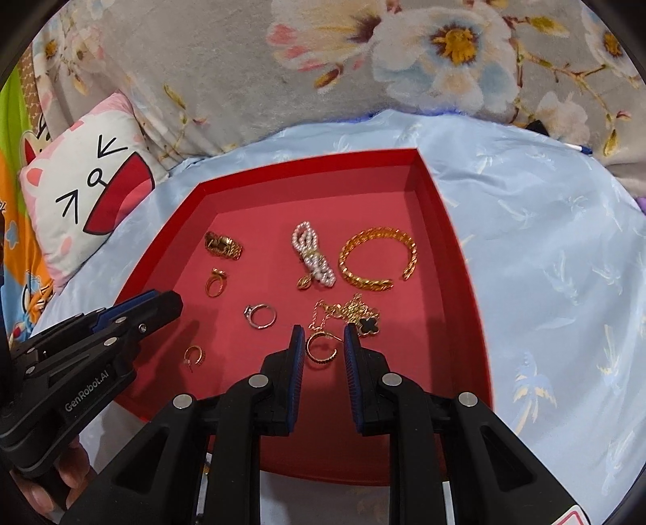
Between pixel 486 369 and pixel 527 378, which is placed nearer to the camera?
pixel 486 369

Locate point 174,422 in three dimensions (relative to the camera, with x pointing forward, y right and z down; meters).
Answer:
(0.054, -0.044, 0.044)

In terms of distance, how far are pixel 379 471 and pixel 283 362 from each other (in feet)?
0.26

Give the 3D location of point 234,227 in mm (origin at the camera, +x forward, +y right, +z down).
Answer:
(256, -98, -48)

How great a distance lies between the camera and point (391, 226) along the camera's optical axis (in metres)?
0.21

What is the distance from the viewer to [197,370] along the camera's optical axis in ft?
0.51

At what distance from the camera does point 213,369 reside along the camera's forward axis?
15.3 cm

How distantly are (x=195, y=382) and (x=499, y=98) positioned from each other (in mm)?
503

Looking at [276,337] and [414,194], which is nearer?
[276,337]

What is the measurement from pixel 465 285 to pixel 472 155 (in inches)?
8.11

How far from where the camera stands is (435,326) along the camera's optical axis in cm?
14.2

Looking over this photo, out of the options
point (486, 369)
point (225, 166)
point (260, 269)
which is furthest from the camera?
point (225, 166)

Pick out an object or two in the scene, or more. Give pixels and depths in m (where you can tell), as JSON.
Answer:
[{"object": "red tray", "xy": [460, 267], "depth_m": 0.114}, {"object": "gold cuff bracelet", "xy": [377, 258]}, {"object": "pearl strand", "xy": [313, 254]}, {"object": "clover necklace", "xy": [355, 315]}]

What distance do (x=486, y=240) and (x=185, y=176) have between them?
448 millimetres

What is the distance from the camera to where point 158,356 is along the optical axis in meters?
0.17

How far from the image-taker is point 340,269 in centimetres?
18.3

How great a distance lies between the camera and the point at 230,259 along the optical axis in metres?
0.22

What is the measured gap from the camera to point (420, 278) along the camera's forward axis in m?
0.17
